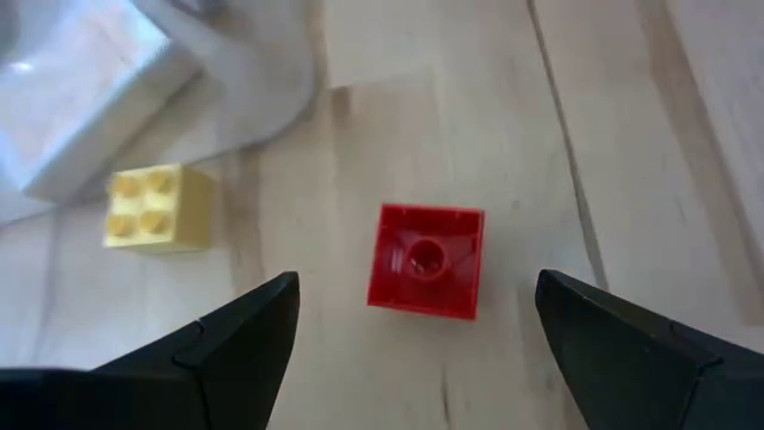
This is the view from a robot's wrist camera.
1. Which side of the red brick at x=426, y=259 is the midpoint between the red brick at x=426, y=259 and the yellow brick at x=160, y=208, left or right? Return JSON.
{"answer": "left"}
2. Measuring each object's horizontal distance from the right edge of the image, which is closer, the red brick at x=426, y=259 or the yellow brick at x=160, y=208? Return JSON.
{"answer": "the red brick"}
